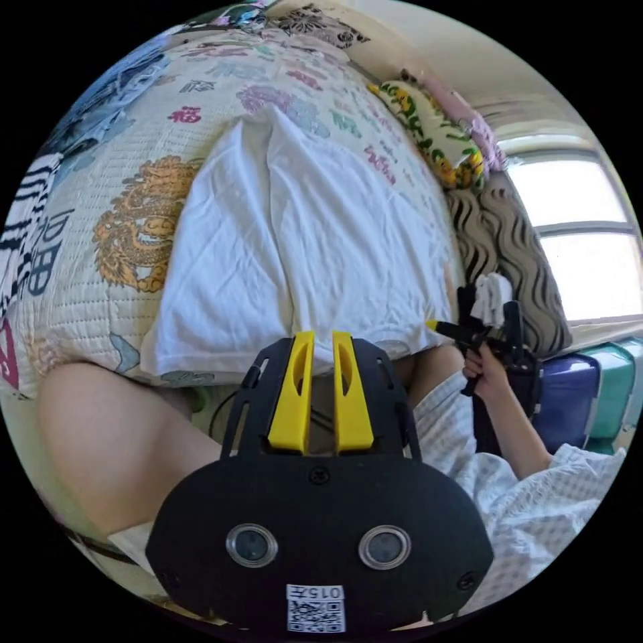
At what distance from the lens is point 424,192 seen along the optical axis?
434mm

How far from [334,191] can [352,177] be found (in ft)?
0.21

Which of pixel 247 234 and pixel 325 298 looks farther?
pixel 325 298

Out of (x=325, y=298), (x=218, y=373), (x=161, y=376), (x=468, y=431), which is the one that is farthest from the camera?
(x=468, y=431)

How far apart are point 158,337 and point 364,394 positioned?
0.12m

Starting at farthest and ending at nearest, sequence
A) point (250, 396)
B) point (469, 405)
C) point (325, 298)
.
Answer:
point (469, 405) → point (325, 298) → point (250, 396)

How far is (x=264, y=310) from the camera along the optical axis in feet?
0.45

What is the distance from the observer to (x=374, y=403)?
73 millimetres

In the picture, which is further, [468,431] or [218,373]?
[468,431]

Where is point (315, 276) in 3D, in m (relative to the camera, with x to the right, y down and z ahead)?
(-0.008, -0.048, 0.169)

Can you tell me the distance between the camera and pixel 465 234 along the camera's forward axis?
66.6cm

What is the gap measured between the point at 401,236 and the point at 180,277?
1.062 feet

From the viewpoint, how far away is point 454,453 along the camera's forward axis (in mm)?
235

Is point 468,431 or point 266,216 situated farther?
point 468,431

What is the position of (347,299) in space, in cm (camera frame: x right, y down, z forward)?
(2.4, -3.1, 19.6)

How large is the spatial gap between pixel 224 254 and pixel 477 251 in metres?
0.97

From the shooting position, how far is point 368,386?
0.08 meters

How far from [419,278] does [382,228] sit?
125mm

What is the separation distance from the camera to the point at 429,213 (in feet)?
1.38

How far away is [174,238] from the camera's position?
0.302 feet

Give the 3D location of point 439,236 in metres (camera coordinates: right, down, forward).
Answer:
(0.338, -0.271, 0.452)

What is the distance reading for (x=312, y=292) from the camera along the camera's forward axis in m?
0.17

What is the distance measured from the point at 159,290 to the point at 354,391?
12.9cm
